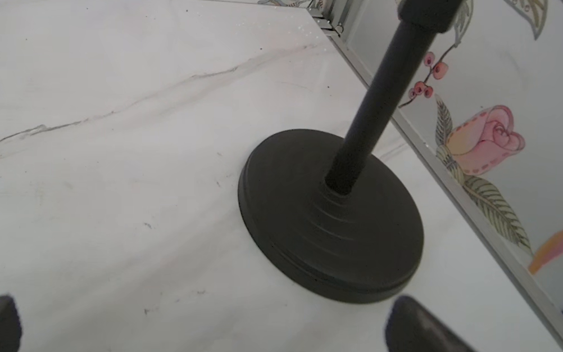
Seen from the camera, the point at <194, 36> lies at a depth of 36.0 centimetres.
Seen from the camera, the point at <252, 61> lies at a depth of 35.8 centimetres.
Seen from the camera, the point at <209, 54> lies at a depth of 34.5 centimetres.
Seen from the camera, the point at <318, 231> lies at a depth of 23.4 centimetres.
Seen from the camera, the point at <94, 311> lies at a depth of 17.8 centimetres.
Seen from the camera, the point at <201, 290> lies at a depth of 20.3 centimetres.
